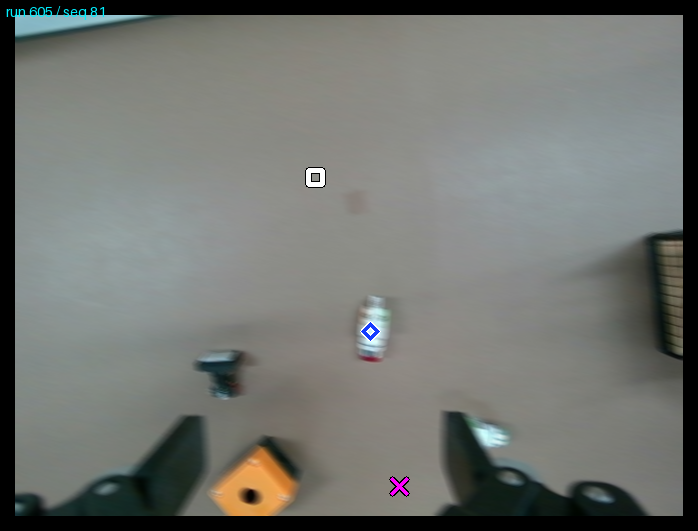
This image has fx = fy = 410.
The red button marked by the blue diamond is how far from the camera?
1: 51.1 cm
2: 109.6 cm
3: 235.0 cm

1

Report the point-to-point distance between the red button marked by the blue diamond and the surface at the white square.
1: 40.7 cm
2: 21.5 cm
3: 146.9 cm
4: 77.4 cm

2

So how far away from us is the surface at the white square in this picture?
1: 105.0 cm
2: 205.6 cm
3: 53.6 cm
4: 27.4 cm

3

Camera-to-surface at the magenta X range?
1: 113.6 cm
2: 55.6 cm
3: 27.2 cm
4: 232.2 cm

2

